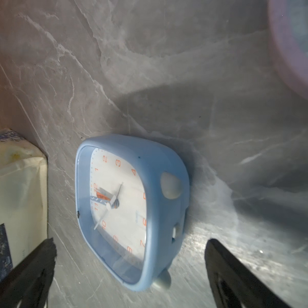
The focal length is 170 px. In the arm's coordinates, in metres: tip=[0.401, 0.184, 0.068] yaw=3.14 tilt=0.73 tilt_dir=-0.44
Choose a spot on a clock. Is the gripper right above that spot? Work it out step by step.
Clock: pixel (128, 210)
Spot straight below the gripper: (174, 210)
Offset right in the picture ≈ -0.019 m
Offset up in the picture ≈ 0.007 m
Picture right, in the arm's axes = (cos(yaw), sin(yaw)) = (cos(3.14), sin(3.14)) = (-1.000, 0.002)
Picture up, in the arm's axes = (-sin(yaw), cos(yaw)) = (-0.002, -1.000)
Move = offset right × picture right + offset up × picture up = -0.019 × (-1.000, 0.002) + 0.007 × (-0.002, -1.000) = (0.019, -0.007) m
Target = tip + move = (0.401, 0.184) + (0.019, -0.007) = (0.420, 0.177) m
Distance to move = √(0.019² + (-0.007)²) = 0.02025 m
Lined up (within 0.02 m)? 0.02025 ≥ 0.02, so no
